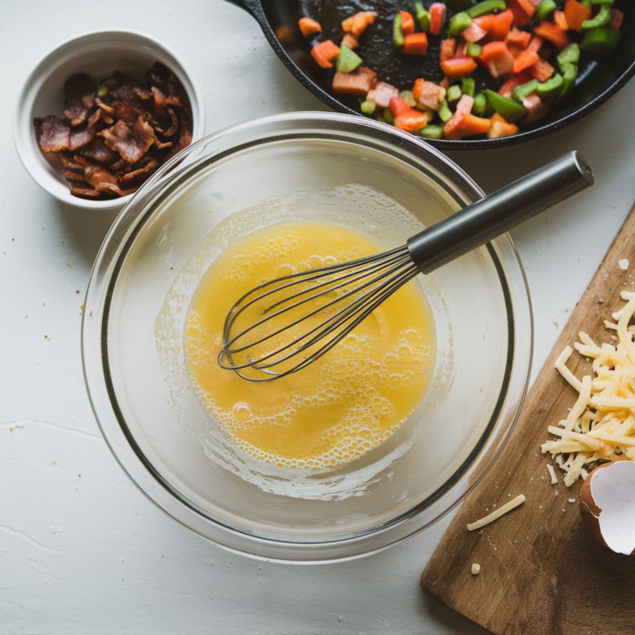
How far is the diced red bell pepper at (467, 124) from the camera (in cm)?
59.1
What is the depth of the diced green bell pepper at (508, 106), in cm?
59.1
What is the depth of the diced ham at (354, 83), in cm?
60.2
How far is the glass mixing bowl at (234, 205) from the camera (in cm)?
56.8
